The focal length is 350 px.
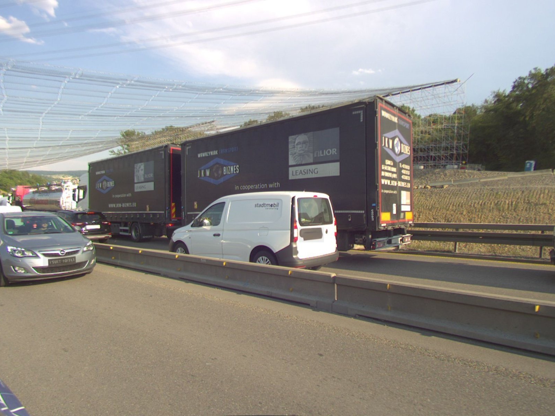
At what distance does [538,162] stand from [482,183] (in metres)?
20.0

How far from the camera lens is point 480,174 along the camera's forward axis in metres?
68.8

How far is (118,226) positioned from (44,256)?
895cm

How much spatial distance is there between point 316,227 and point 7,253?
646 cm

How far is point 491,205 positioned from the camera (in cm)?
5706

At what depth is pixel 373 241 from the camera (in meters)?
8.70

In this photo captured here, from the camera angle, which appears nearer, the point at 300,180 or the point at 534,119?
the point at 300,180

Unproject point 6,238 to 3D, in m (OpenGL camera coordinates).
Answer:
(-5.96, -0.65, -7.37)

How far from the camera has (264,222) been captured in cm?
673

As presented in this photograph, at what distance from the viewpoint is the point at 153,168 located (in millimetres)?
14040

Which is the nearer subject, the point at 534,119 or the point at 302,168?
the point at 302,168

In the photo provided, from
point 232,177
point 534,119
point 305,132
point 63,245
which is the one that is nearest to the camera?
point 63,245

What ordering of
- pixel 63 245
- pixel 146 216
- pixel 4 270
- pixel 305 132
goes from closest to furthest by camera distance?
pixel 4 270
pixel 63 245
pixel 305 132
pixel 146 216

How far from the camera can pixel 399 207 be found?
9138 mm

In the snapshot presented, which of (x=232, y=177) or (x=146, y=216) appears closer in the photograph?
(x=232, y=177)

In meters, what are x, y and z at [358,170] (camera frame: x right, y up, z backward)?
(1.95, 0.88, -8.44)

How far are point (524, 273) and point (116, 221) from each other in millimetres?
15592

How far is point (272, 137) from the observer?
10094 millimetres

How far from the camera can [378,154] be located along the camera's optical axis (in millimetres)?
8285

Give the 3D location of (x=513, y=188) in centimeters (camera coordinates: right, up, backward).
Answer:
(3838, 305, -5798)

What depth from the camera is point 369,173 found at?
27.2 feet

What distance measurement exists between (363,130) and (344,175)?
115 cm

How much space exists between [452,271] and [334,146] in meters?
3.93
